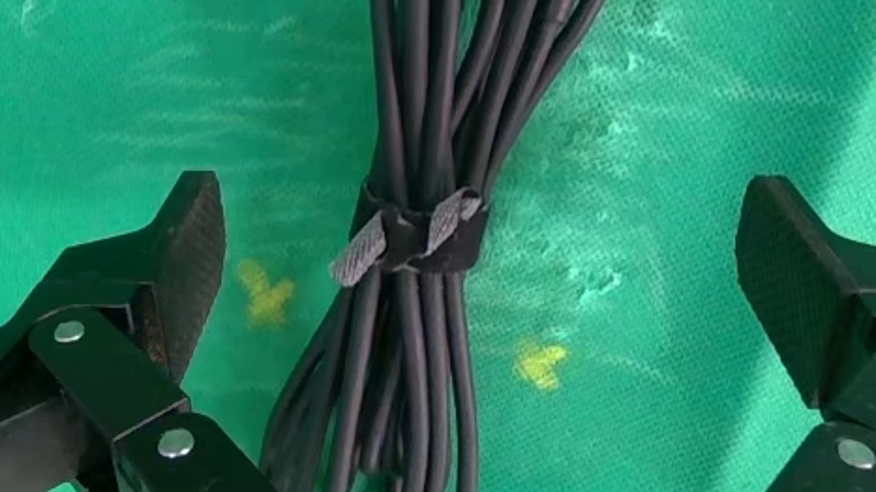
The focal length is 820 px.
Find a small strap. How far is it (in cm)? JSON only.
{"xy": [404, 241], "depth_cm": 14.6}
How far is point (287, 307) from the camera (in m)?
0.176
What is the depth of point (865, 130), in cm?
16.8
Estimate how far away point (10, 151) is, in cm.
16.9
